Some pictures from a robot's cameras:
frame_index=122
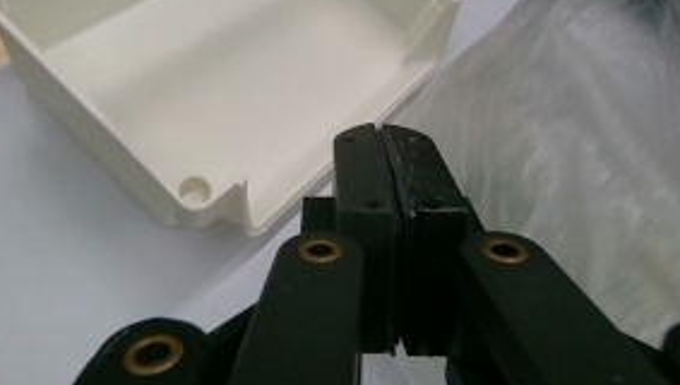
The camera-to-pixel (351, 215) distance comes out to 8.2 centimeters.
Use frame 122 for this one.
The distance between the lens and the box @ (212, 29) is 39.8 centimeters.
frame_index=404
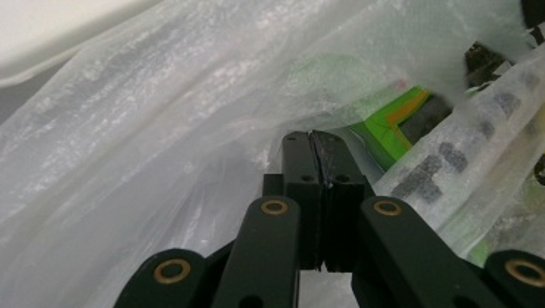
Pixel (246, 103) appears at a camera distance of 11.2 centimeters.
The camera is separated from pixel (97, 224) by 9.4 centimeters.
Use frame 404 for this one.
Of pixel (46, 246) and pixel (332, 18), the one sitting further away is pixel (332, 18).
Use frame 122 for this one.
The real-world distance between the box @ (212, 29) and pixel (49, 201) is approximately 17.7 centimeters.
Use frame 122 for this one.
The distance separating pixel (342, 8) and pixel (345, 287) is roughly 42.1 centimeters.
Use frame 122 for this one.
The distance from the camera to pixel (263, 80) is 39.3 centimeters.
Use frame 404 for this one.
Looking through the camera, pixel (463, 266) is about 5.3 centimeters away.
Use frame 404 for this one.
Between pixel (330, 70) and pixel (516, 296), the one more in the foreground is pixel (516, 296).
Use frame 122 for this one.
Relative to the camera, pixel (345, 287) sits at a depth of 6.8 centimeters.
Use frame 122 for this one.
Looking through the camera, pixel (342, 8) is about 45.1 centimeters away.
